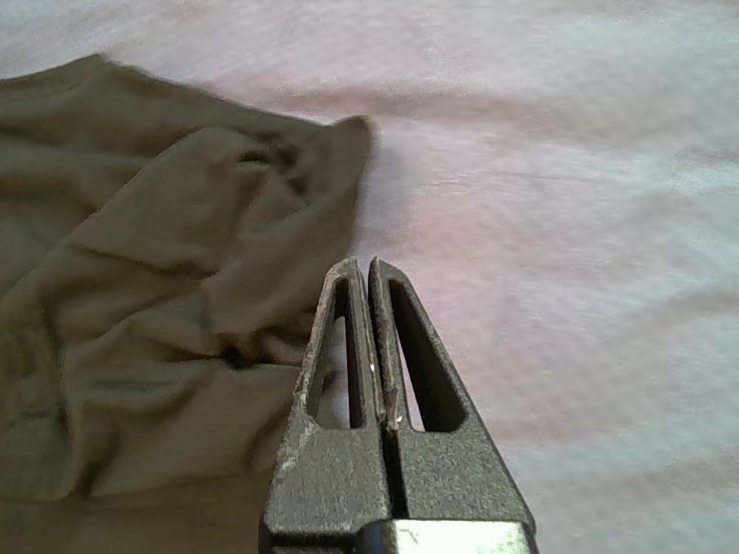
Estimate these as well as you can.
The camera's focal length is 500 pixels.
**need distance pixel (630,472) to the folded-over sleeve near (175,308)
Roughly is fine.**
About 20 cm

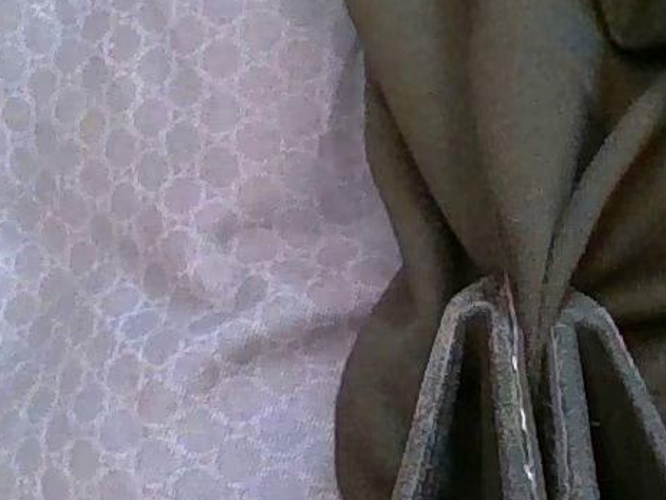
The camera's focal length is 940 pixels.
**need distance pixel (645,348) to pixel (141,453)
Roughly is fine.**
About 8 cm

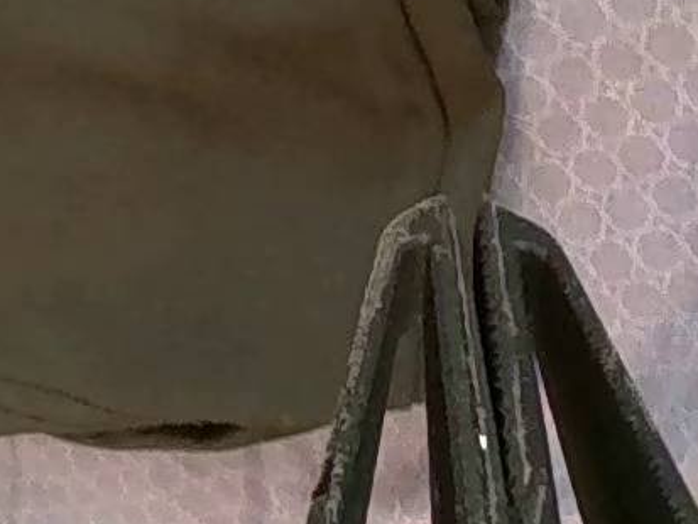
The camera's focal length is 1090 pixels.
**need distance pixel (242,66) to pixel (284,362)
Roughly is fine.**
About 5 cm

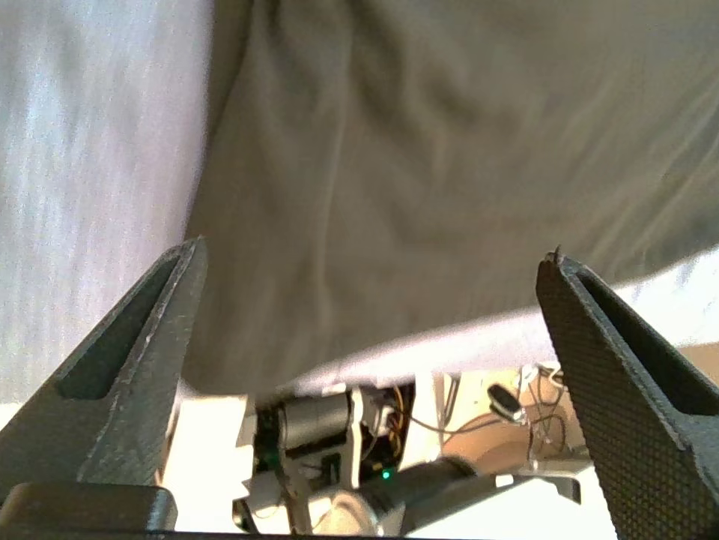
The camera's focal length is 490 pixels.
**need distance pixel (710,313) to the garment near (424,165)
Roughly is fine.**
About 44 cm

